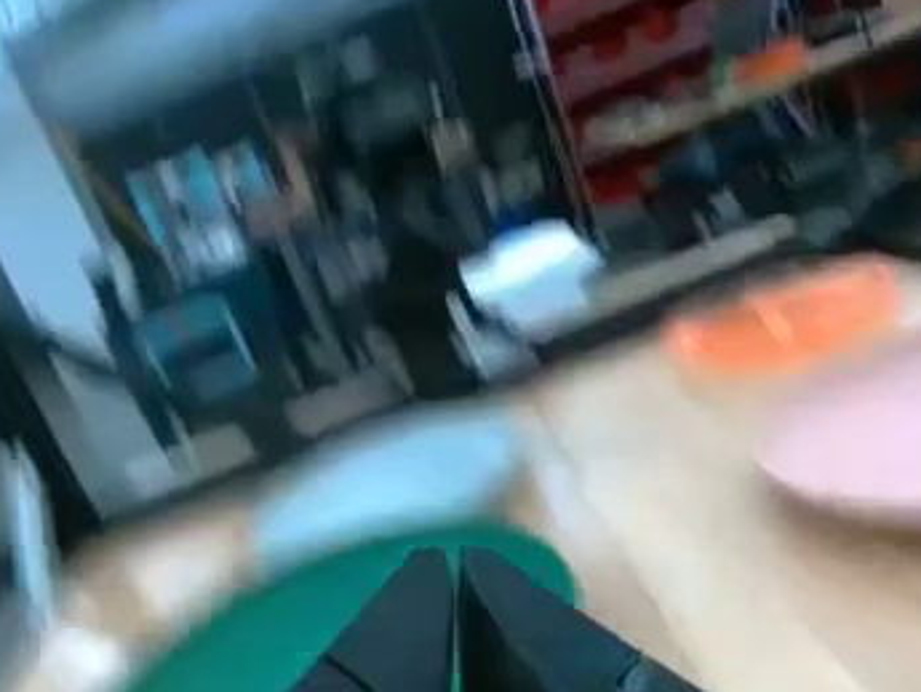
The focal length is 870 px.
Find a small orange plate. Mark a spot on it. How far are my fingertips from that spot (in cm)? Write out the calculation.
Where the fingertips would meet: at (448, 581), depth ~ 10.9 cm
Small orange plate: at (802, 319), depth ~ 61.3 cm
Forward = object depth - fingertip depth = 61.3 - 10.9 = 50.4 cm
Right of the fingertips ~ 30.1 cm
Down from the fingertips ~ -10.0 cm
Total distance = sqrt(forward**2 + right**2 + down**2) = sqrt(50.4**2 + 30.1**2 + (-10.0)**2) = 59.5 cm
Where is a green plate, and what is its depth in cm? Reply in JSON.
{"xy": [228, 671], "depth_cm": 44.8}
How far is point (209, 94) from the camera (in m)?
3.12
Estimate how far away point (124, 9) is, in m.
3.00
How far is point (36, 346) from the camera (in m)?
0.74
